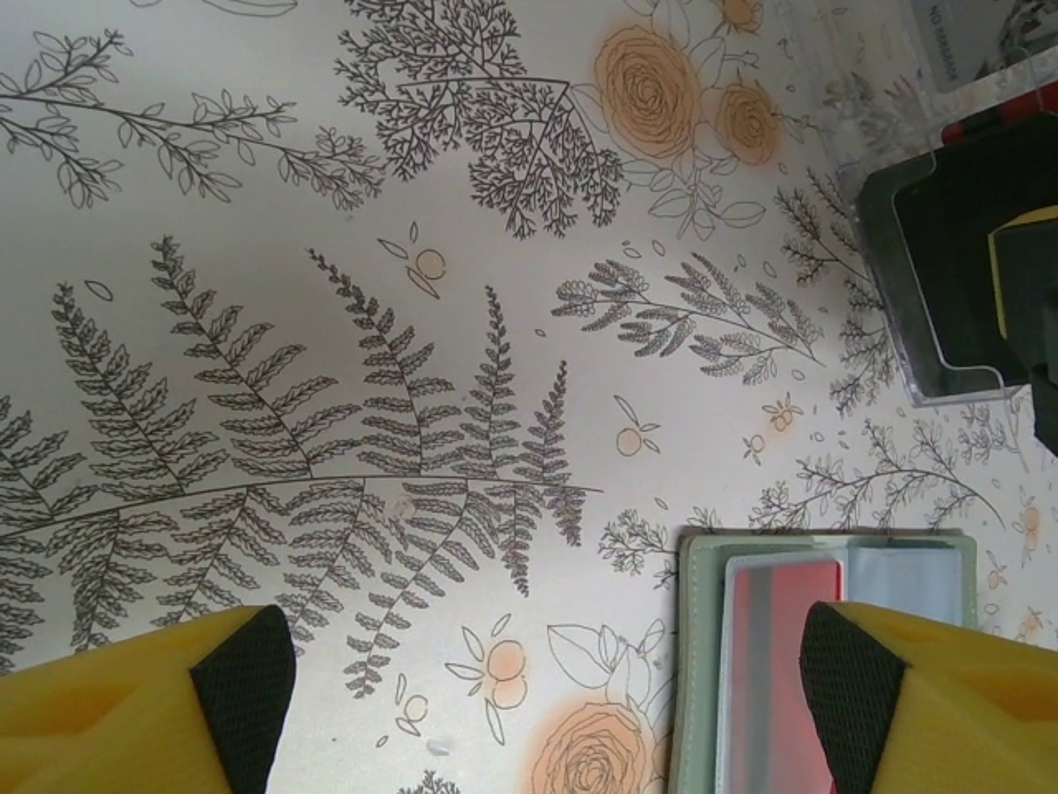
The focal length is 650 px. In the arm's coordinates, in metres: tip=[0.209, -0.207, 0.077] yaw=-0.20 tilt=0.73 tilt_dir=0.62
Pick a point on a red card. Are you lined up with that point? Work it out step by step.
Red card: at (777, 695)
Where the gripper would land if it went straight down: (399, 563)
Error right in the image ~ 0.117 m
Error up in the image ~ -0.052 m
Image right, in the arm's axes = (cos(yaw), sin(yaw)) = (cos(-0.20), sin(-0.20)) = (0.980, -0.199)
Image up, in the arm's axes = (-sin(yaw), cos(yaw)) = (0.199, 0.980)
Move = error right * image right + error up * image up = 0.117 * (0.980, -0.199) + (-0.052) * (0.199, 0.980) = (0.104, -0.074) m
New position = tip + move = (0.209, -0.207) + (0.104, -0.074) = (0.313, -0.281) m
Distance to move = sqrt(0.104**2 + (-0.074)**2) = 0.128 m
Lined up (within 0.02 m)? 0.128 >= 0.02, so no
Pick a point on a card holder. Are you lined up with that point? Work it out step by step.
Card holder: at (698, 662)
Where the gripper would land if it went straight down: (399, 563)
Error right in the image ~ 0.087 m
Error up in the image ~ -0.037 m
Image right, in the arm's axes = (cos(yaw), sin(yaw)) = (cos(-0.20), sin(-0.20)) = (0.980, -0.199)
Image up, in the arm's axes = (-sin(yaw), cos(yaw)) = (0.199, 0.980)
Move = error right * image right + error up * image up = 0.087 * (0.980, -0.199) + (-0.037) * (0.199, 0.980) = (0.078, -0.054) m
New position = tip + move = (0.209, -0.207) + (0.078, -0.054) = (0.287, -0.261) m
Distance to move = sqrt(0.078**2 + (-0.054)**2) = 0.095 m
Lined up (within 0.02 m)? 0.095 >= 0.02, so no
